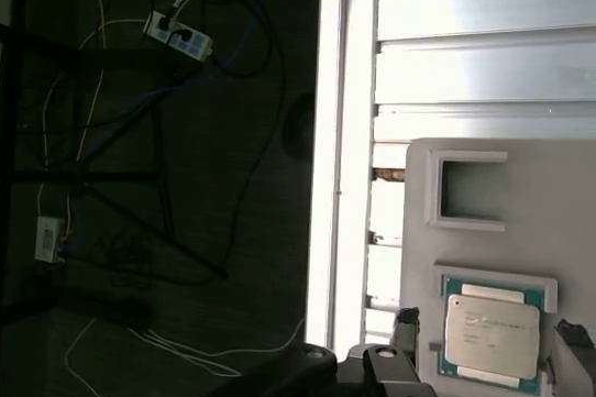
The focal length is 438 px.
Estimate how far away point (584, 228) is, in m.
0.211
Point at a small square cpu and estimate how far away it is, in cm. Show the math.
Location: (490, 334)
Endpoints: (489, 383), (497, 287)
Size in pixels = √((497 - 489)² + (383 - 287)²) = 96 px
Real size ≈ 4.8 cm
Depth = focal length · real size / size in pixels = 438 · 4.8 / 96 = 21.9 cm
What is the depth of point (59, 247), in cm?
140.8
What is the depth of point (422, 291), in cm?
24.1
